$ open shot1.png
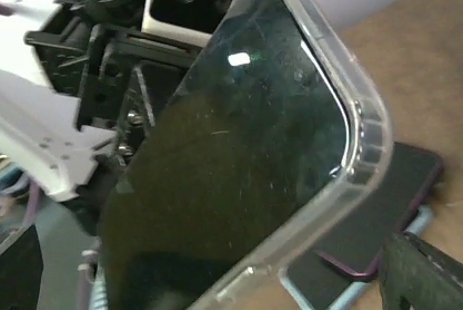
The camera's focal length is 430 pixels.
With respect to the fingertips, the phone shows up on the right side of the frame.
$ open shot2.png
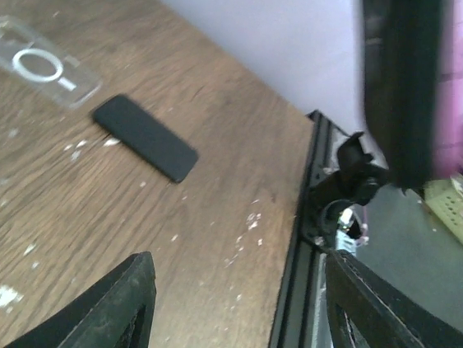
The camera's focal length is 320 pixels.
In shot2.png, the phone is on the left.
